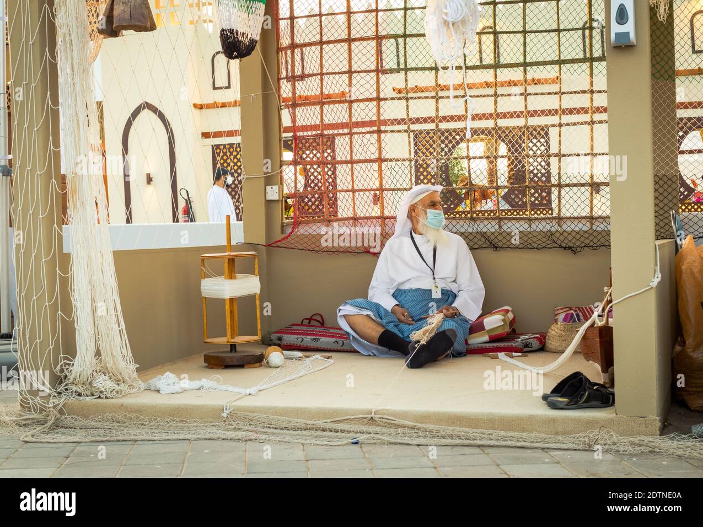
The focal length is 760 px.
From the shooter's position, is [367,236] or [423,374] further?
[367,236]

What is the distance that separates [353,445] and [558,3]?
3.41 metres

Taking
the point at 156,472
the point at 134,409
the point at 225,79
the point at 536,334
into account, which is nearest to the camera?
the point at 156,472

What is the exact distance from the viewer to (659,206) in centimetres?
493

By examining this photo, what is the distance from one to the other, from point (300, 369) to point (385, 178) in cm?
162

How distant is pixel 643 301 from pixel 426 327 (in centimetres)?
150

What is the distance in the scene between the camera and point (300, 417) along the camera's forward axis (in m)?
3.64

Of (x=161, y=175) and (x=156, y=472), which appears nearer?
(x=156, y=472)

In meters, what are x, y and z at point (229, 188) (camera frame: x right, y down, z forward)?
(-1.73, -1.06, 10.73)

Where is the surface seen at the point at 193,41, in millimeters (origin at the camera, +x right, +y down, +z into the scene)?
(-2329, -3286, 11154)

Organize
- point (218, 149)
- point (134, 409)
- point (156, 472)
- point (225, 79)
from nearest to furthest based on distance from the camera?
1. point (156, 472)
2. point (134, 409)
3. point (218, 149)
4. point (225, 79)

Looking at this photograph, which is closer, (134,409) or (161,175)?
(134,409)

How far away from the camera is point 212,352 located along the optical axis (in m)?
4.86

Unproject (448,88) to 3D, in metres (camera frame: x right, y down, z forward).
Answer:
(0.68, -1.23, 5.32)

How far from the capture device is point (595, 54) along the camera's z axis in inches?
200

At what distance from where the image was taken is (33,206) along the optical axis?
153 inches

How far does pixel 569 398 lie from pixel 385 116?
8.76ft

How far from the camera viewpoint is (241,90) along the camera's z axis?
5.72m

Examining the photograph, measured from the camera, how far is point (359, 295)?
222 inches

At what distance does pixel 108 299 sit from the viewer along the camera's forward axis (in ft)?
13.2

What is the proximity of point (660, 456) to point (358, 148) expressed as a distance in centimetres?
314

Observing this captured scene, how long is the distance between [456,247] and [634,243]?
1982 mm

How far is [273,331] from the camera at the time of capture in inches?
221
